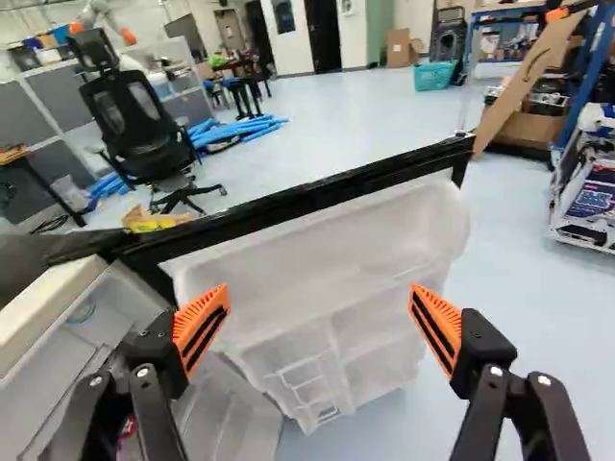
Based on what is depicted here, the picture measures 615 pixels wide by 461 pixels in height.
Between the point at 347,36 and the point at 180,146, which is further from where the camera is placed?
the point at 347,36

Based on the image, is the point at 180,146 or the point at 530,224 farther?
the point at 180,146

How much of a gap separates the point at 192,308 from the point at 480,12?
4.69 meters

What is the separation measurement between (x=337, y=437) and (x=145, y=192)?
2.67 metres

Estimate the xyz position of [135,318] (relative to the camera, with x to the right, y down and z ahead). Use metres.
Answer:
(-0.282, 0.122, 0.354)

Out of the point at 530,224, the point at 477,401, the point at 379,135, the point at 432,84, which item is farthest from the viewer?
the point at 432,84

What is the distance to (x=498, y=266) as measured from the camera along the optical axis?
1071 mm

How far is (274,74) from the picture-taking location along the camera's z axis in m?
6.59

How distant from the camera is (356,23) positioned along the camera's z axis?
4918mm

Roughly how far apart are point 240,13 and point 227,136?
549.4 centimetres

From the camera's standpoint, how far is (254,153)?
268.9 centimetres

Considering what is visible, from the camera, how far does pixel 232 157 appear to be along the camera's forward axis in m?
2.69

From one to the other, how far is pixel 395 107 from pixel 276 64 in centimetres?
500.3

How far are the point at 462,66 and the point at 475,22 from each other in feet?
1.67

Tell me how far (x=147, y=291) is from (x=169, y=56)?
3723 millimetres

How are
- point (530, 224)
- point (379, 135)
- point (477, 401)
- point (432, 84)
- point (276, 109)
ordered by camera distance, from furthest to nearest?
point (276, 109) → point (432, 84) → point (379, 135) → point (530, 224) → point (477, 401)

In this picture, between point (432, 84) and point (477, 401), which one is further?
point (432, 84)

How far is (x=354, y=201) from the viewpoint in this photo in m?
0.28

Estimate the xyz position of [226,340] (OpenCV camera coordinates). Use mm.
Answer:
(-126, 140, 319)

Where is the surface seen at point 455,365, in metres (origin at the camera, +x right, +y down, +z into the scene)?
(0.072, 0.065, 0.118)

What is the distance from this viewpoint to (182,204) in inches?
76.74

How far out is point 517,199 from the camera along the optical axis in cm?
138.8

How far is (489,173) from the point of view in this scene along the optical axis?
64.55 inches
